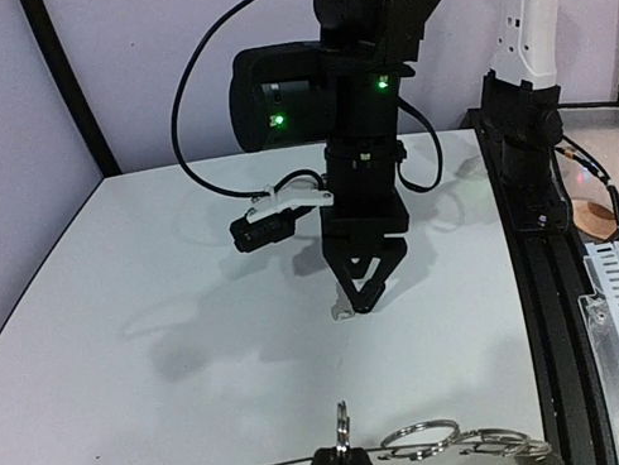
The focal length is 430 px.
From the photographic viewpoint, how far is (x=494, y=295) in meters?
0.399

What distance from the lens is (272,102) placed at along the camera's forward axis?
0.265m

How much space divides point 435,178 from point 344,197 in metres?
0.262

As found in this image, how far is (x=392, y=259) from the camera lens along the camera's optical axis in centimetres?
34.3

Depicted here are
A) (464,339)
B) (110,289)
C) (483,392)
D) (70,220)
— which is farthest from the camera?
(70,220)

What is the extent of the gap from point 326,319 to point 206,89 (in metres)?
0.487

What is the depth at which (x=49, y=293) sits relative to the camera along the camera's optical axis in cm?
57.8

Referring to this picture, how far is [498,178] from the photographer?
0.522 m

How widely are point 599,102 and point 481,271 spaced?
460 mm

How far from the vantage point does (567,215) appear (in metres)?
0.440

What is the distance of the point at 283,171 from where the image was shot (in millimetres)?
661

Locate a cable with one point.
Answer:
[182, 82]

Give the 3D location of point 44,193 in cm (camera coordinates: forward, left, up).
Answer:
(68.9, 48.3, 7.0)

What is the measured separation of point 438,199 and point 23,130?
688mm

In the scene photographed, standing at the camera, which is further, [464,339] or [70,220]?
[70,220]

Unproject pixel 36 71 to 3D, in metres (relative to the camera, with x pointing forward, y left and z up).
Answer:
(0.652, 0.504, 0.295)

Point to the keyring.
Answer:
(422, 426)

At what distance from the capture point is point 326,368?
0.387 m

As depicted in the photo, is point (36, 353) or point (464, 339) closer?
point (464, 339)
